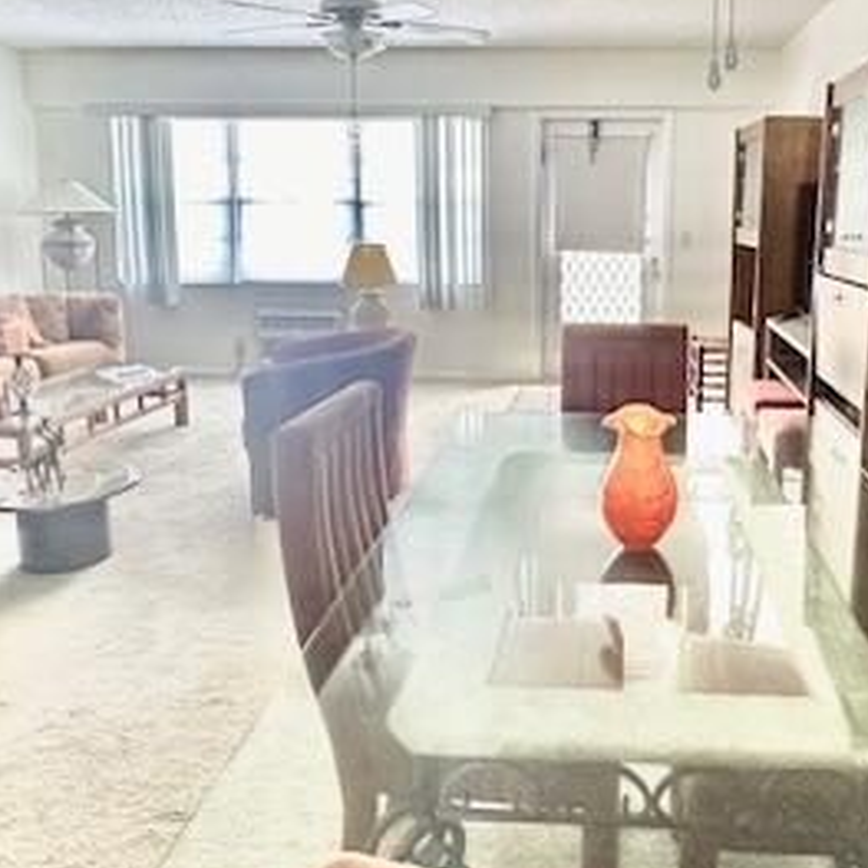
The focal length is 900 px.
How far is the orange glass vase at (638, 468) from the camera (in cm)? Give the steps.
Edge pixels: (647, 404), (635, 551)
Physical size ≈ 30.4 cm
Size in the image = √((647 − 635)² + (551 − 404)²) = 147 px
Distance = focal length × physical size / size in the image = 900 × 30.4 / 147 = 186.1 cm
